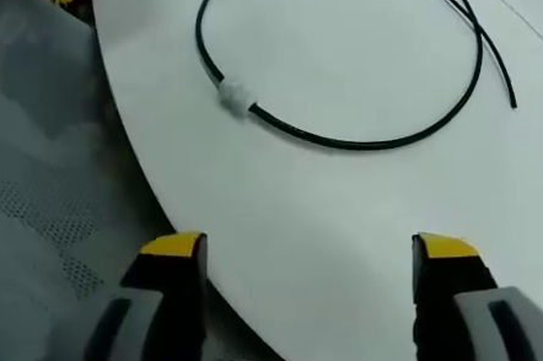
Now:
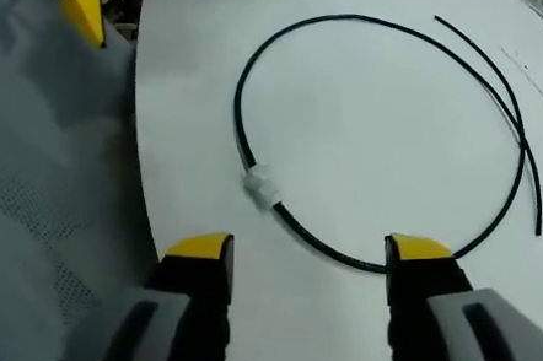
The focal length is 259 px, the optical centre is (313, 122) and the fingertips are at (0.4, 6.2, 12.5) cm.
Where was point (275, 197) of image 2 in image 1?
[249, 99]
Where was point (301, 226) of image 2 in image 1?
[278, 120]
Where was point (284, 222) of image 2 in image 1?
[262, 121]
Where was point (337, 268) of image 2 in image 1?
[321, 153]
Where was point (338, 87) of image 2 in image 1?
[291, 5]
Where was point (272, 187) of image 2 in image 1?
[244, 91]
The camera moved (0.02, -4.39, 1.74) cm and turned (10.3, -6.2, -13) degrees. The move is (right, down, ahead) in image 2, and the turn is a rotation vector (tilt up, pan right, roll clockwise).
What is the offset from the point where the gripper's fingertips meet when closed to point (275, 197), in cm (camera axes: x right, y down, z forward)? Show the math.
In image 1: (249, 99)
Lens distortion: small
Without the rotation = (249, 99) rotated by (-10.3, 6.2, 13) degrees = (280, 135)
Shift in y = 135 - 197 = -62 px
Pixels from centre = 135 - 122 = 13 px
Depth = (focal length * move down - pixels from centre * move ahead) / shift = (259 * (-4.39) - 13 * 1.74) / (-62) = (-1137.01 - 22.62) / (-62) = -1159.63 / (-62) = 18.7 cm
Right of the camera ≈ -2.8 cm
Down from the camera ≈ 5.6 cm
Offset = (right, down, depth) - fingertips = (-2.8, 5.6, 18.7) - (0.4, 6.2, 12.5) = (-3.2, -0.6, 6.2) cm
Between the fingers? no
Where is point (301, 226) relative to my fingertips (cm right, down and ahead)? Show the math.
In image 1: (278, 120)
Lens distortion: too large to triangulate
Depth ≈ 17.2 cm
Right of the camera ≈ -0.9 cm
Down from the camera ≈ 7.3 cm
Offset = (right, down, depth) - fingertips = (-0.9, 7.3, 17.2) - (0.4, 6.2, 12.5) = (-1.3, 1.1, 4.7) cm
Between the fingers? no
